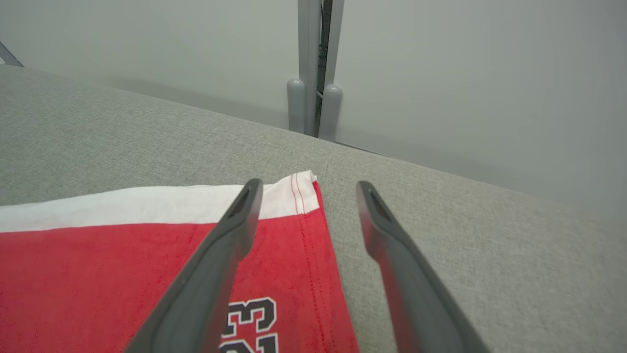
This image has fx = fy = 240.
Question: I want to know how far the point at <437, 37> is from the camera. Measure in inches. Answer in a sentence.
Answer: The point at <437, 37> has a depth from the camera of 14.0 inches.

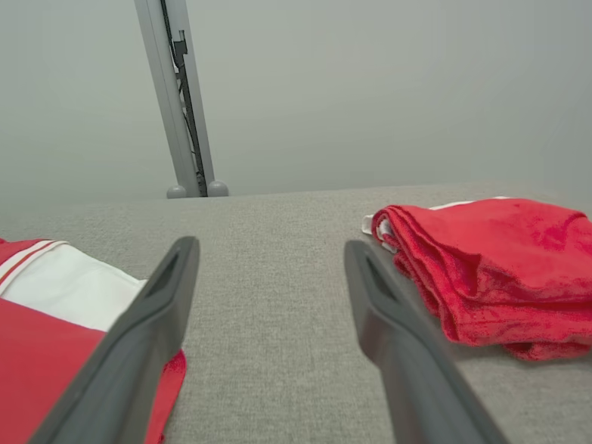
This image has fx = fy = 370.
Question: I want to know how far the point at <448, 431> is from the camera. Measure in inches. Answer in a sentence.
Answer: The point at <448, 431> has a depth from the camera of 2.4 inches.

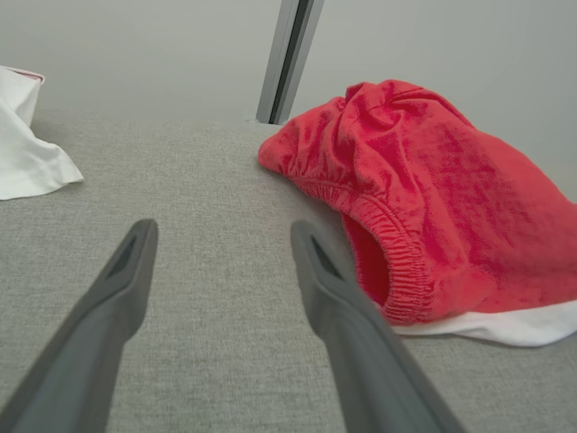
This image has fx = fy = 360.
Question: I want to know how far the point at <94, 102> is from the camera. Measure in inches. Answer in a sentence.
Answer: The point at <94, 102> has a depth from the camera of 23.3 inches.

